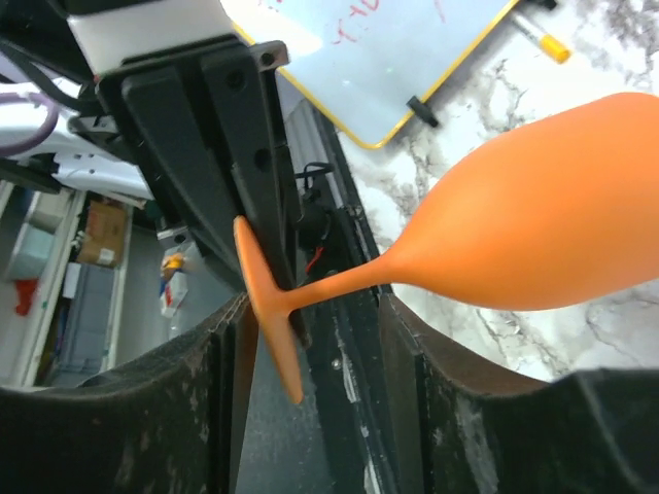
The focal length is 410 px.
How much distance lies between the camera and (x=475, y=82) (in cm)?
43.0

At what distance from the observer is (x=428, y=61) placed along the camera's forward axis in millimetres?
431

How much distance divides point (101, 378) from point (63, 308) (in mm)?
2390

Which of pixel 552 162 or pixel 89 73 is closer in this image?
pixel 552 162

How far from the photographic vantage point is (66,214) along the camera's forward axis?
234.6cm

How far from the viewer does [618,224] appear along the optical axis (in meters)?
0.13

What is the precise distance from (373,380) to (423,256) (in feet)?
0.98

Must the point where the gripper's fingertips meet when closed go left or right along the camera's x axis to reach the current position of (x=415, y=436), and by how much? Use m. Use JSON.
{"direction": "right", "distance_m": 0.022}

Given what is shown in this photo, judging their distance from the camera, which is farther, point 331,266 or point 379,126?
point 331,266

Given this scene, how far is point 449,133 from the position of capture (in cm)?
43.8

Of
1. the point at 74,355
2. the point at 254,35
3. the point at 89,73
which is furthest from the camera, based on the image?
the point at 74,355

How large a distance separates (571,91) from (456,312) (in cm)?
21.7

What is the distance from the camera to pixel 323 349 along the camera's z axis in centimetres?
48.9

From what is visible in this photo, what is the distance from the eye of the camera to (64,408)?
43 mm

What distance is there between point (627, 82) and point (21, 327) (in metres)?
2.56

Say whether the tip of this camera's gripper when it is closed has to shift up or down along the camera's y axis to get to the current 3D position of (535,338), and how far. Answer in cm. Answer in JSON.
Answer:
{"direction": "down", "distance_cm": 4.9}

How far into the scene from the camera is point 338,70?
460 mm

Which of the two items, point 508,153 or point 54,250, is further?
point 54,250

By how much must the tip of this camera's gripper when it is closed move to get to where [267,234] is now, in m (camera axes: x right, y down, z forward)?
(-0.021, -0.026, 0.020)

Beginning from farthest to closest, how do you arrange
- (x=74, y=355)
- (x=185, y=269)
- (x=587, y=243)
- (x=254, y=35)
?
(x=74, y=355), (x=185, y=269), (x=254, y=35), (x=587, y=243)

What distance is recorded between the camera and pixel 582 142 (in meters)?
0.14

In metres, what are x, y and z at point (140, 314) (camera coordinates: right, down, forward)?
(-1.091, 0.366, 2.278)

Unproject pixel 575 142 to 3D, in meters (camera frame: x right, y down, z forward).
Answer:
(0.086, -0.038, 0.143)

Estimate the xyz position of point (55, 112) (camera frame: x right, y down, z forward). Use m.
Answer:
(-0.225, -0.111, 0.323)

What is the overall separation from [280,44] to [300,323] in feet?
0.40

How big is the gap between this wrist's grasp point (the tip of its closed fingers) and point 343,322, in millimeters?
336

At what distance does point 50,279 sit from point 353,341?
2.19 metres
